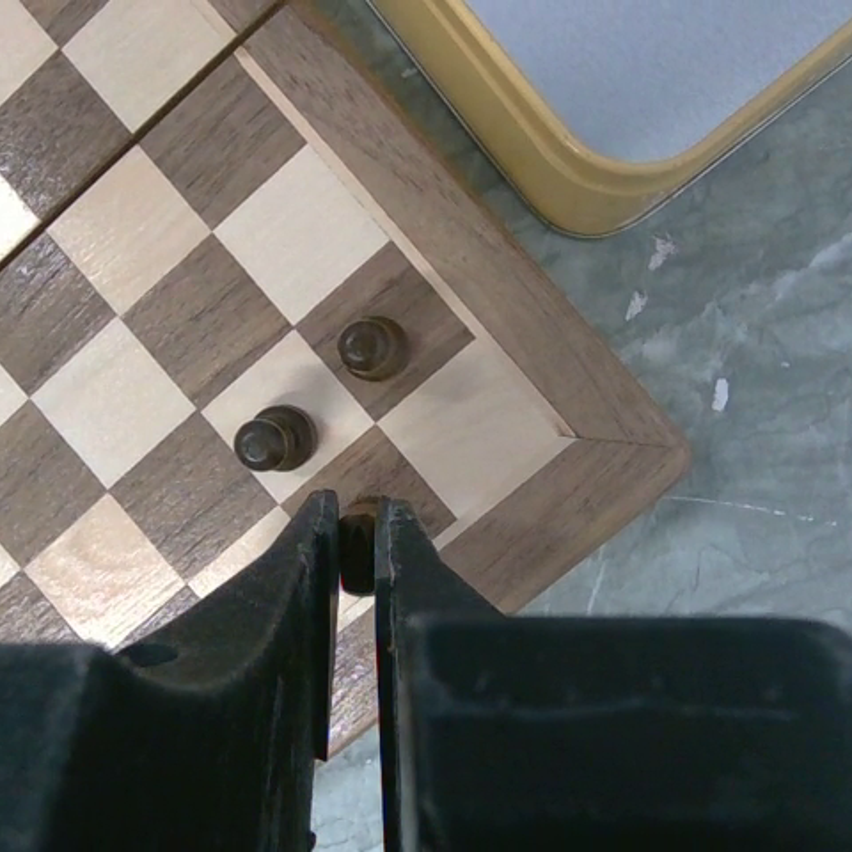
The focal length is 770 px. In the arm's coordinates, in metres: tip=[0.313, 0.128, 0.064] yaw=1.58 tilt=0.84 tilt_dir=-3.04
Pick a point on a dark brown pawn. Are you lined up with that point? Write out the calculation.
Dark brown pawn: pixel (277, 435)
Going straight down, the gripper lands at: (364, 519)
Gap right in the image ~ -0.020 m
Gap up in the image ~ 0.016 m
Image right, in the arm's axes = (cos(yaw), sin(yaw)) = (cos(1.58), sin(1.58)) = (-0.009, 1.000)
Image up, in the arm's axes = (-sin(yaw), cos(yaw)) = (-1.000, -0.009)
Move = gap right * image right + gap up * image up = -0.020 * (-0.009, 1.000) + 0.016 * (-1.000, -0.009) = (-0.016, -0.020) m
New position = tip + move = (0.313, 0.128) + (-0.016, -0.020) = (0.297, 0.108) m
Length of the move = sqrt((-0.016)**2 + (-0.020)**2) = 0.026 m
Lined up (within 0.02 m)? 0.026 >= 0.02, so no
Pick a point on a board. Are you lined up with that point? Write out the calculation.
Board: pixel (16, 501)
Going straight down, the gripper lands at: (364, 519)
Gap right in the image ~ -0.092 m
Gap up in the image ~ -0.002 m
Image right, in the arm's axes = (cos(yaw), sin(yaw)) = (cos(1.58), sin(1.58)) = (-0.009, 1.000)
Image up, in the arm's axes = (-sin(yaw), cos(yaw)) = (-1.000, -0.009)
Move = gap right * image right + gap up * image up = -0.092 * (-0.009, 1.000) + (-0.002) * (-1.000, -0.009) = (0.003, -0.092) m
New position = tip + move = (0.313, 0.128) + (0.003, -0.092) = (0.316, 0.036) m
Length of the move = sqrt(0.003**2 + (-0.092)**2) = 0.092 m
Lined up (within 0.02 m)? 0.092 >= 0.02, so no
